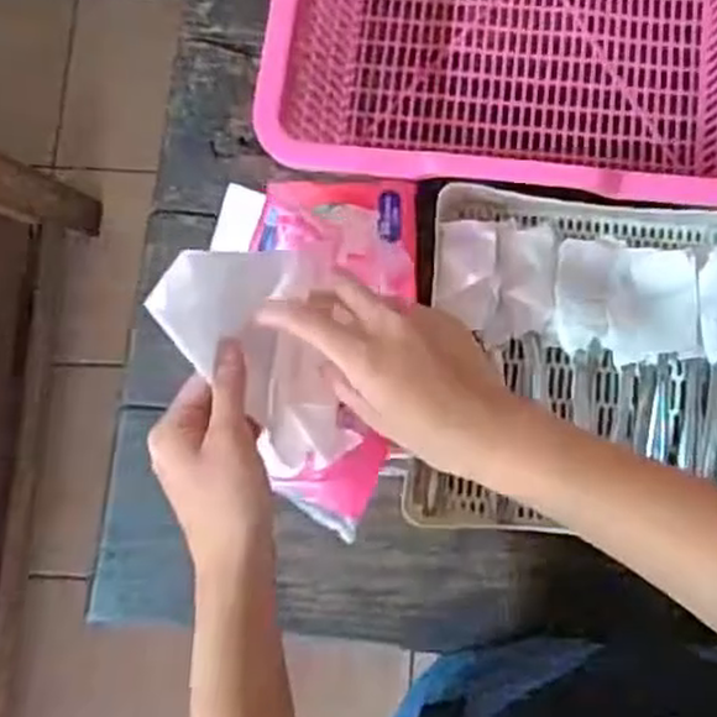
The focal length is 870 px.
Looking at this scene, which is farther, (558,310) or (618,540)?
(558,310)

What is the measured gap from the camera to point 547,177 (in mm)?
477

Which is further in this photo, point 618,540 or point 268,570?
point 268,570

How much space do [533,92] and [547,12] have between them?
5.9cm

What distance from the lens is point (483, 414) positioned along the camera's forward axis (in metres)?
0.42

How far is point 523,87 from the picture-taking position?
0.59 metres

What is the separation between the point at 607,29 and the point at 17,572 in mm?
1072

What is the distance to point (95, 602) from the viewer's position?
62.8 cm

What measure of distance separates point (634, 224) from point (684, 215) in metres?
0.03

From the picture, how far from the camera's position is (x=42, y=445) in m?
1.30

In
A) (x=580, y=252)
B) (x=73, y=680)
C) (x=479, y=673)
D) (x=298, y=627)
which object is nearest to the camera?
(x=479, y=673)

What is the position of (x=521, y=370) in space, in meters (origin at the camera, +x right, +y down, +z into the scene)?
(0.109, 0.007, 0.571)

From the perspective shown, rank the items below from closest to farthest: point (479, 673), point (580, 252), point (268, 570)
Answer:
point (268, 570), point (479, 673), point (580, 252)

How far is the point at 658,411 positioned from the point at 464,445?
0.20m

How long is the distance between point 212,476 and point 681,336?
0.29 m

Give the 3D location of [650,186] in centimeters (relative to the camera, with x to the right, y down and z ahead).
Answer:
(16.6, -9.7, 46.8)

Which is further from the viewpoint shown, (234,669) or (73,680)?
(73,680)

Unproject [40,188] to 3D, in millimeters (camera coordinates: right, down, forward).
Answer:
(-407, -227, 1192)

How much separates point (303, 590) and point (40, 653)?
0.89 metres

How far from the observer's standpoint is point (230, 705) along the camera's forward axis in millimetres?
414

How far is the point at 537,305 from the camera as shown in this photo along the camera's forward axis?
1.798 ft

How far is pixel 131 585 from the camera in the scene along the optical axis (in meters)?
0.64

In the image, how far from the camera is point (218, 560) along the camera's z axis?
0.43 meters
